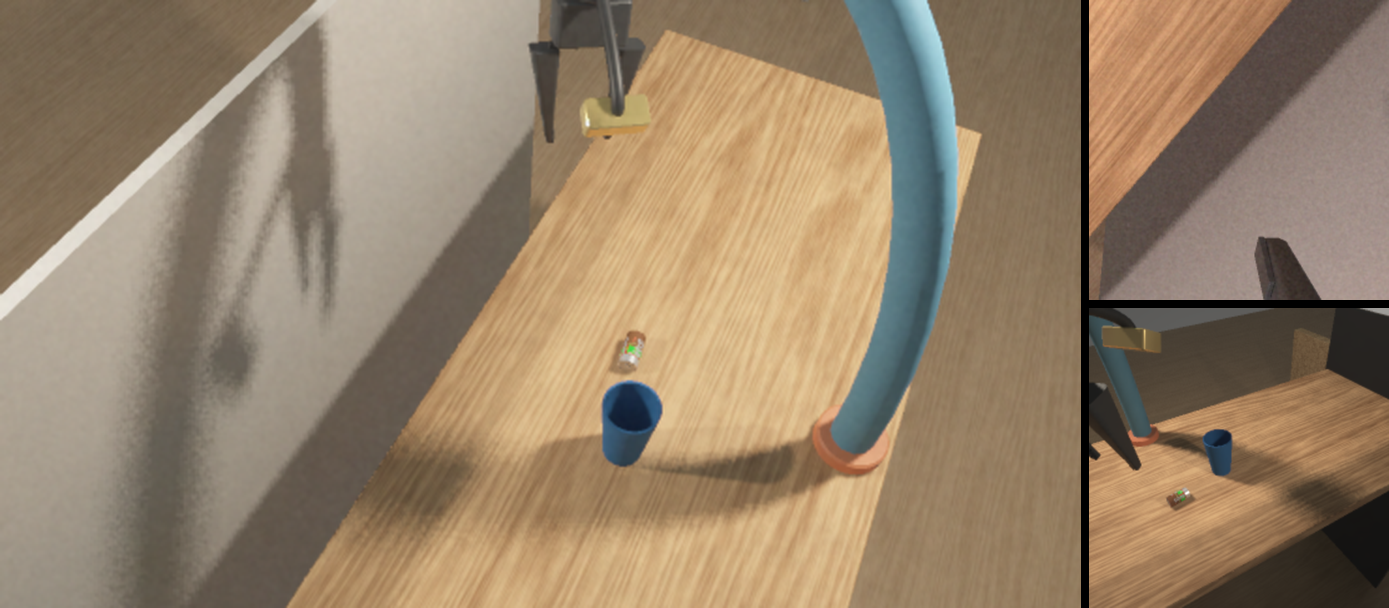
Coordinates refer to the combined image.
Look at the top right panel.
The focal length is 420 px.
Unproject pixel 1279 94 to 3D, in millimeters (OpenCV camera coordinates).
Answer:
(76, -110, 859)

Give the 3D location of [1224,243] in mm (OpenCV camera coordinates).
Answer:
(-27, 158, 711)

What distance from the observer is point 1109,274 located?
98.6cm

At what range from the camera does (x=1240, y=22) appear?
0.37 meters

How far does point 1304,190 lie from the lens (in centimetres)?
64.2

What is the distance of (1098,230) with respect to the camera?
5.029 ft

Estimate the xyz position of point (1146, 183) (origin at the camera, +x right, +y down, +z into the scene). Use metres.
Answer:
(-0.258, 0.094, 1.141)

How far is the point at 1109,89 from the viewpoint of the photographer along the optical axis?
36.9 cm

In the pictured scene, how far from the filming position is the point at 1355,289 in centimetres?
49.0

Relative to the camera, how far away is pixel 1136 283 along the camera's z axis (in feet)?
2.82

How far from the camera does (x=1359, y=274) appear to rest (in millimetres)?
496

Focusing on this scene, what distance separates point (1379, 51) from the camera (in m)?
0.70
